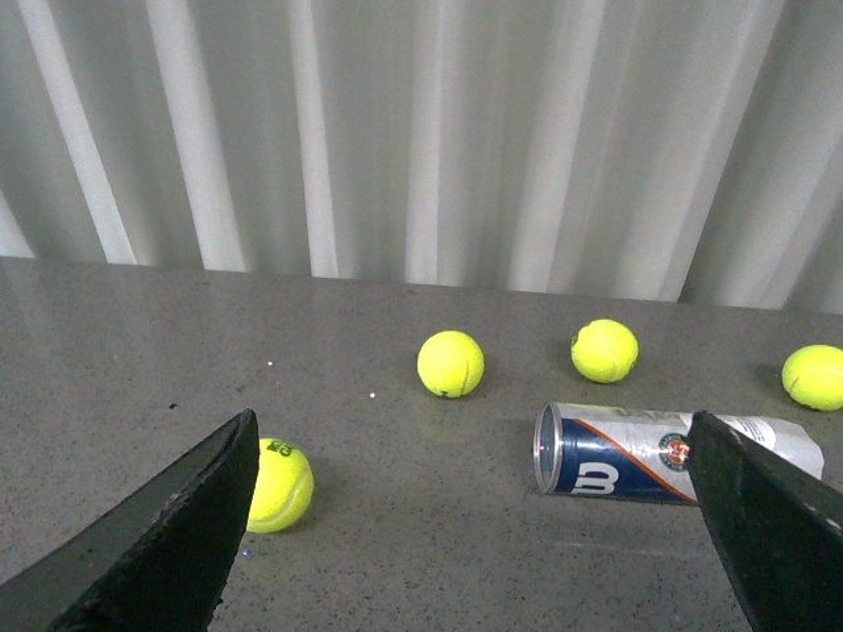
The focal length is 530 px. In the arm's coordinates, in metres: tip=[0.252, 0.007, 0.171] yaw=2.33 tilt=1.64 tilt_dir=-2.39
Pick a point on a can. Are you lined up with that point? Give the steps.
Can: pixel (593, 450)
Where the gripper would land if lowered straight down: below the picture
Gap right in the picture ≈ 0.124 m
Gap up in the picture ≈ 0.223 m
Picture right, in the arm's axes = (cos(yaw), sin(yaw)) = (cos(2.33), sin(2.33)) = (-0.688, 0.725)
Picture up, in the arm's axes = (-sin(yaw), cos(yaw)) = (-0.725, -0.688)
Move = gap right × picture right + gap up × picture up = 0.124 × (-0.688, 0.725) + 0.223 × (-0.725, -0.688) = (-0.247, -0.064) m
Goal = tip + move = (0.252, 0.007) + (-0.247, -0.064) = (0.005, -0.057) m
Distance to move = √((-0.247)² + (-0.064)²) = 0.255 m
Lined up (within 0.02 m)? 0.255 ≥ 0.02, so no
